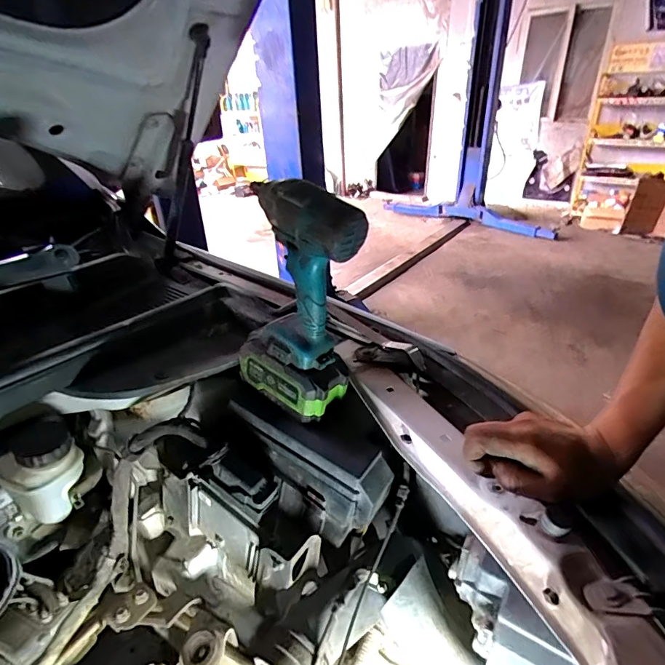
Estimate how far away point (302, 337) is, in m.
0.45
